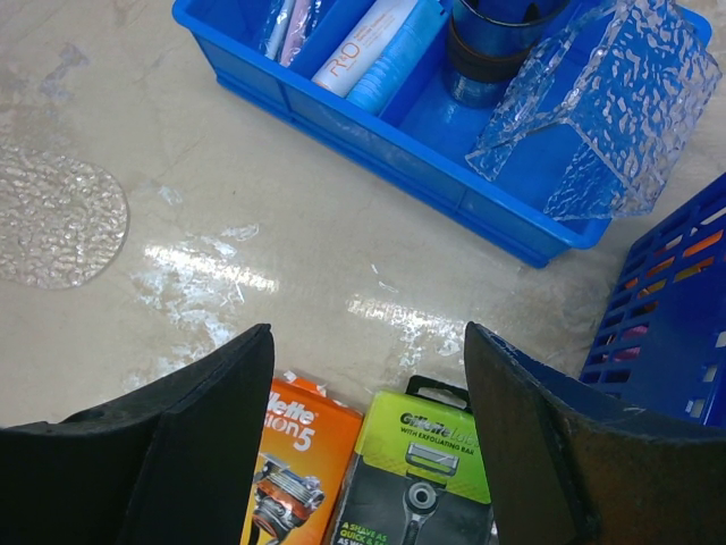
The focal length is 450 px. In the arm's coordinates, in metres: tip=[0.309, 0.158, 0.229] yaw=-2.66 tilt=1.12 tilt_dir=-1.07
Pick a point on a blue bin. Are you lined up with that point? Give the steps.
Blue bin: pixel (416, 144)
Spot straight below the gripper: (381, 367)
Offset right in the picture ≈ 0.026 m
Offset up in the picture ≈ 0.141 m
Picture right, in the arm's axes = (cos(yaw), sin(yaw)) = (cos(-2.66), sin(-2.66)) = (-0.886, -0.463)
Picture up, in the arm's axes = (-sin(yaw), cos(yaw)) = (0.463, -0.886)
Move = offset right × picture right + offset up × picture up = 0.026 × (-0.886, -0.463) + 0.141 × (0.463, -0.886) = (0.042, -0.137) m
Goal = tip + move = (0.309, 0.158) + (0.042, -0.137) = (0.351, 0.021) m
Distance to move = √(0.042² + (-0.137)²) = 0.143 m
Lined up (within 0.02 m)? 0.143 ≥ 0.02, so no
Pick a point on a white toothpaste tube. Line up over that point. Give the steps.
White toothpaste tube: pixel (381, 22)
Spot straight below the gripper: (381, 367)
Offset right in the picture ≈ 0.002 m
Offset up in the picture ≈ 0.291 m
Picture right, in the arm's axes = (cos(yaw), sin(yaw)) = (cos(-2.66), sin(-2.66)) = (-0.886, -0.463)
Picture up, in the arm's axes = (-sin(yaw), cos(yaw)) = (0.463, -0.886)
Move = offset right × picture right + offset up × picture up = 0.002 × (-0.886, -0.463) + 0.291 × (0.463, -0.886) = (0.133, -0.259) m
Goal = tip + move = (0.309, 0.158) + (0.133, -0.259) = (0.442, -0.101) m
Distance to move = √(0.133² + (-0.259)²) = 0.291 m
Lined up already (within 0.02 m)? 0.291 ≥ 0.02, so no
